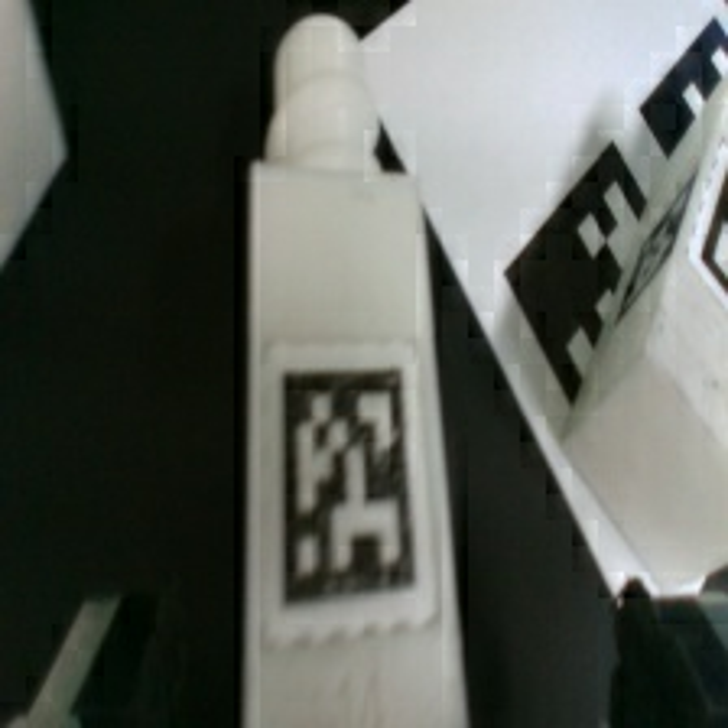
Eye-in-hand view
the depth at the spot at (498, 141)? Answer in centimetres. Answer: About 14.1 centimetres
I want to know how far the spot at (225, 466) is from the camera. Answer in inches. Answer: About 4.1 inches
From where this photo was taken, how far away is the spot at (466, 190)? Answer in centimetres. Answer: About 13.5 centimetres
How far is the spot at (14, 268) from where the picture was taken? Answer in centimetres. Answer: About 10.5 centimetres
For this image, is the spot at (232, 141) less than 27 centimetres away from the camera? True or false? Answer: True
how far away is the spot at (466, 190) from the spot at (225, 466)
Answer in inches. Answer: About 2.9 inches
